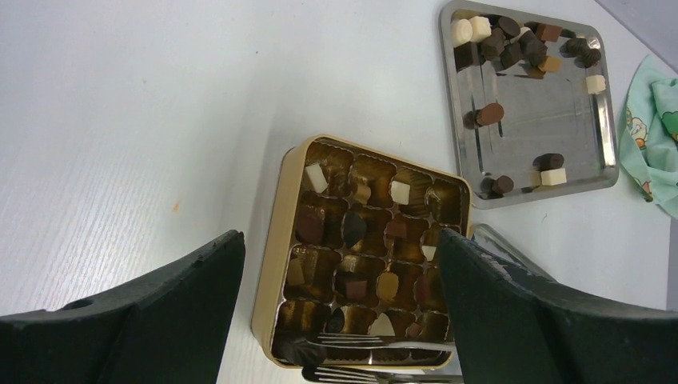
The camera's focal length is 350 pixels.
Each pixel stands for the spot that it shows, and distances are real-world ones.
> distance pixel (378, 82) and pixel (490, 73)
Just about 17.7 centimeters.
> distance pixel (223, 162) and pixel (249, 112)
Just about 5.1 centimeters.
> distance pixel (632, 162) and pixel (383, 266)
Just about 50.7 centimeters.
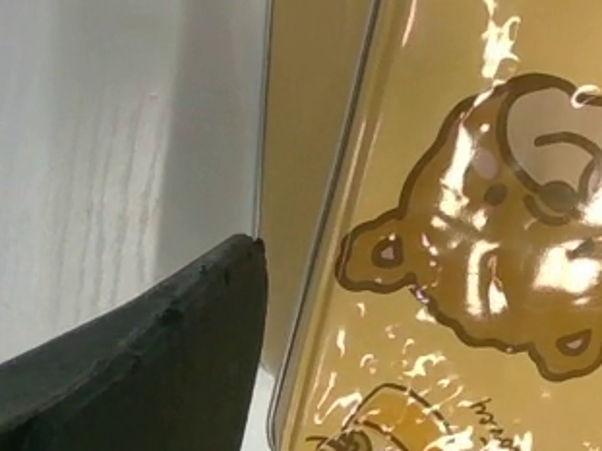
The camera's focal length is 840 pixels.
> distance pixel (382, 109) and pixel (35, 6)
Just about 8.9 centimeters.
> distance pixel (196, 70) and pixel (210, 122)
Just about 1.5 centimeters.
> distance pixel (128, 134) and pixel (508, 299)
Just about 10.4 centimeters.
